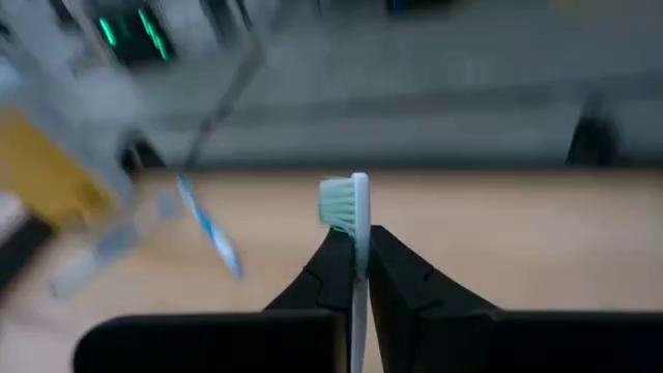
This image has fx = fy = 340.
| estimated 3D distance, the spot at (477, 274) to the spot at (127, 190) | 0.48 metres |
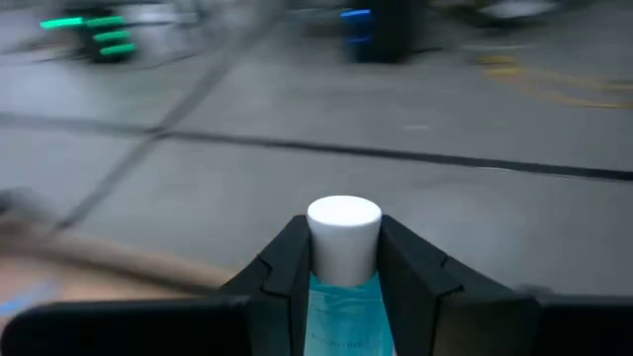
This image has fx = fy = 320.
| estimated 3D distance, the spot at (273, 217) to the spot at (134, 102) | 1.68 metres |
